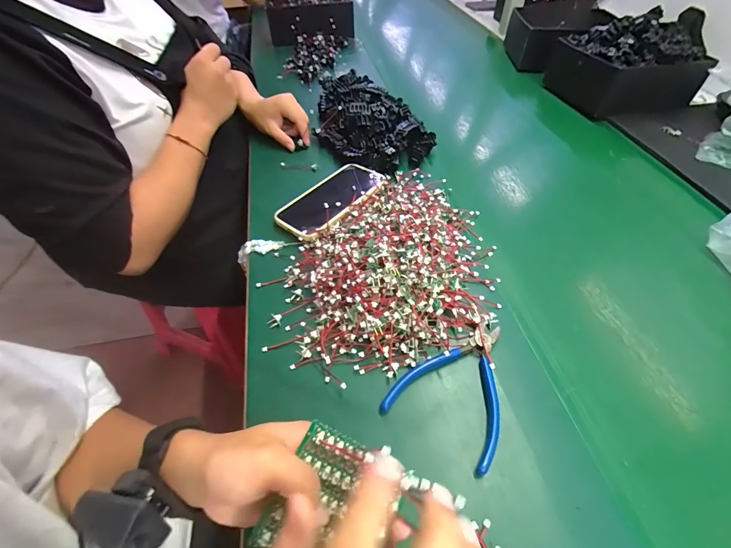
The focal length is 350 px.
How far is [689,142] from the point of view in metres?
0.640

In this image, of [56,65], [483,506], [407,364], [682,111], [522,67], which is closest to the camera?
[483,506]

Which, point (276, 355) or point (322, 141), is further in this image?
point (322, 141)

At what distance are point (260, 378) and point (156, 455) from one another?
0.118m

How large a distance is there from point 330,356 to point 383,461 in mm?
207

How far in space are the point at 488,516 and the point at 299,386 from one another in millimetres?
198

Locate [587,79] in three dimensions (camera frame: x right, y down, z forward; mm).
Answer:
(454, -398, 719)

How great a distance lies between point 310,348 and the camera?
0.373m

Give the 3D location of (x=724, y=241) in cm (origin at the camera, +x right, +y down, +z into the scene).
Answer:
(45.9, -4.2, 44.9)

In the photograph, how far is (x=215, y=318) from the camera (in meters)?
0.960

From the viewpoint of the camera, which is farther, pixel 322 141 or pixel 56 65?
pixel 322 141

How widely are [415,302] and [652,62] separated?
0.706m

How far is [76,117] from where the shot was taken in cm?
42.9

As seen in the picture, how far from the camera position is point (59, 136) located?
1.422 feet

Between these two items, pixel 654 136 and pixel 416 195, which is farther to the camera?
pixel 654 136

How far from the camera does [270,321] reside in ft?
1.294

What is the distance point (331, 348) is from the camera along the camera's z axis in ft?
1.205

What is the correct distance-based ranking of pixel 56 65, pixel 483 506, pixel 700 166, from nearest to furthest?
pixel 483 506
pixel 56 65
pixel 700 166

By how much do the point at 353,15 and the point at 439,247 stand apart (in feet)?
3.219

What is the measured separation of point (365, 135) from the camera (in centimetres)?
60.1

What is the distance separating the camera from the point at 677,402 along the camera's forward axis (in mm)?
339

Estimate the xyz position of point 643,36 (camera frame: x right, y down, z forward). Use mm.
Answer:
(514, -439, 649)

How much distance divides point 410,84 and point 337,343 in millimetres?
999
